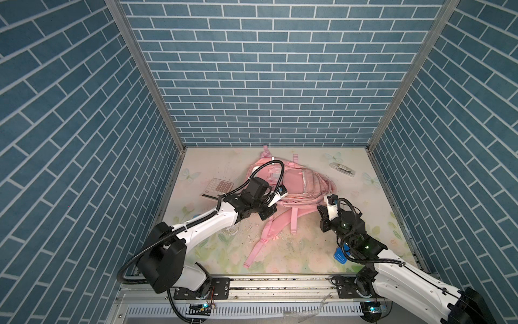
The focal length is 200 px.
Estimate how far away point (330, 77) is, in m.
0.937
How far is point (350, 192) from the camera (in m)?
1.032
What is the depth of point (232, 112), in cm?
107.9
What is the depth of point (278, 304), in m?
0.725
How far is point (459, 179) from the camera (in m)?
0.693
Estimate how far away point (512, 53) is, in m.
0.543
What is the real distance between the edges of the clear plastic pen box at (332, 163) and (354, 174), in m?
0.136
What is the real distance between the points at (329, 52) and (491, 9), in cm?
48.2
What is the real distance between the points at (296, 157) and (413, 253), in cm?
71.0
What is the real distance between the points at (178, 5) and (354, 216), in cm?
94.3
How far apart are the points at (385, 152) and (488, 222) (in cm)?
59.1
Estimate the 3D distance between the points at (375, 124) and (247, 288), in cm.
107.1
